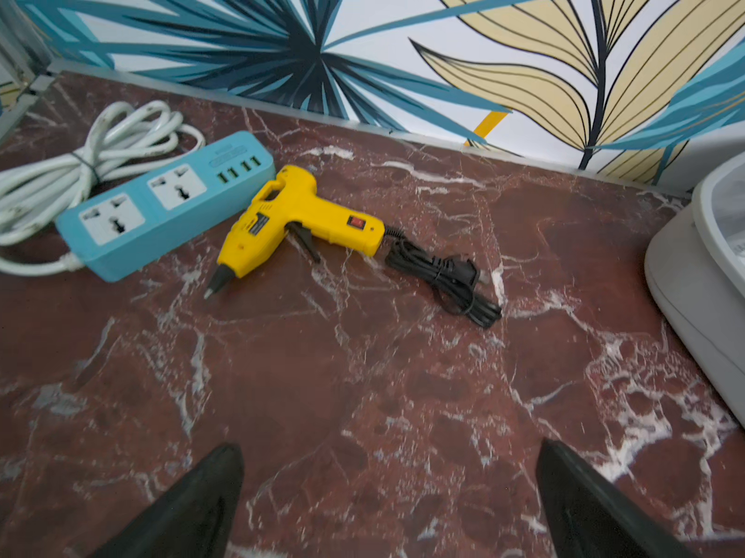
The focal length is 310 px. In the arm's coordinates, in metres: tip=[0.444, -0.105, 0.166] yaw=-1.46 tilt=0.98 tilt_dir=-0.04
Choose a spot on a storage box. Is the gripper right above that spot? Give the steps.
Storage box: pixel (697, 294)
Spot straight below the gripper: (344, 456)
Error right in the image ≈ 0.296 m
Error up in the image ≈ 0.115 m
Image right, in the arm's axes = (cos(yaw), sin(yaw)) = (cos(-1.46), sin(-1.46)) = (0.111, -0.994)
Image up, in the arm's axes = (-sin(yaw), cos(yaw)) = (0.994, 0.111)
Move = error right × image right + error up × image up = 0.296 × (0.111, -0.994) + 0.115 × (0.994, 0.111) = (0.147, -0.281) m
Goal = tip + move = (0.444, -0.105) + (0.147, -0.281) = (0.591, -0.386) m
Distance to move = √(0.147² + (-0.281)²) = 0.317 m
Lined up (within 0.02 m)? 0.317 ≥ 0.02, so no
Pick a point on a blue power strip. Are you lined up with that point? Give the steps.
Blue power strip: pixel (160, 202)
Spot straight below the gripper: (344, 456)
Error right in the image ≈ -0.157 m
Error up in the image ≈ 0.165 m
Image right, in the arm's axes = (cos(yaw), sin(yaw)) = (cos(-1.46), sin(-1.46)) = (0.111, -0.994)
Image up, in the arm's axes = (-sin(yaw), cos(yaw)) = (0.994, 0.111)
Move = error right × image right + error up × image up = -0.157 × (0.111, -0.994) + 0.165 × (0.994, 0.111) = (0.147, 0.174) m
Goal = tip + move = (0.444, -0.105) + (0.147, 0.174) = (0.591, 0.069) m
Distance to move = √(0.147² + 0.174²) = 0.228 m
Lined up (within 0.02 m)? 0.228 ≥ 0.02, so no
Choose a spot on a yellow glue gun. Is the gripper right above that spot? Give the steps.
Yellow glue gun: pixel (300, 213)
Spot straight below the gripper: (344, 456)
Error right in the image ≈ -0.052 m
Error up in the image ≈ 0.175 m
Image right, in the arm's axes = (cos(yaw), sin(yaw)) = (cos(-1.46), sin(-1.46)) = (0.111, -0.994)
Image up, in the arm's axes = (-sin(yaw), cos(yaw)) = (0.994, 0.111)
Move = error right × image right + error up × image up = -0.052 × (0.111, -0.994) + 0.175 × (0.994, 0.111) = (0.168, 0.071) m
Goal = tip + move = (0.444, -0.105) + (0.168, 0.071) = (0.612, -0.034) m
Distance to move = √(0.168² + 0.071²) = 0.182 m
Lined up (within 0.02 m)? 0.182 ≥ 0.02, so no
